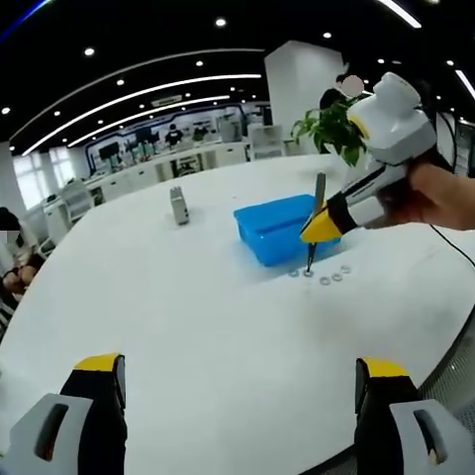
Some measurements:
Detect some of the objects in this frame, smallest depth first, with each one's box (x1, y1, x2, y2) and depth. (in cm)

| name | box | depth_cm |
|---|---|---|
| blue plastic bin | [234, 195, 339, 266] | 39.4 |
| small gray box | [170, 186, 189, 226] | 45.3 |
| green potted plant | [292, 97, 366, 167] | 56.5 |
| white chair | [60, 180, 95, 225] | 201.0 |
| white chair | [247, 124, 286, 161] | 259.7 |

